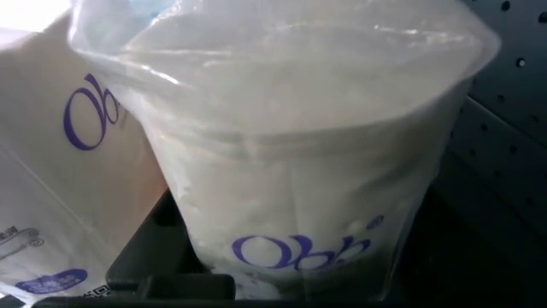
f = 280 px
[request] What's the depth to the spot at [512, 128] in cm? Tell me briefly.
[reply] I'd say 18.9 centimetres.
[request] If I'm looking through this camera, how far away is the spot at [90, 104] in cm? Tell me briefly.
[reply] The spot at [90, 104] sits about 10.2 centimetres away.
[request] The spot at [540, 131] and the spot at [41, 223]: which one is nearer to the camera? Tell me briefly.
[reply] The spot at [41, 223] is closer to the camera.
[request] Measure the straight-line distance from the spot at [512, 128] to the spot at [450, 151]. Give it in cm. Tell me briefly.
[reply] About 6.1 centimetres, straight-line.
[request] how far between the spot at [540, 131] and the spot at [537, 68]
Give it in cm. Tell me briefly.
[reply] approx 3.8 centimetres
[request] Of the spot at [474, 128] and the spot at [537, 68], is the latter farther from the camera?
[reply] No
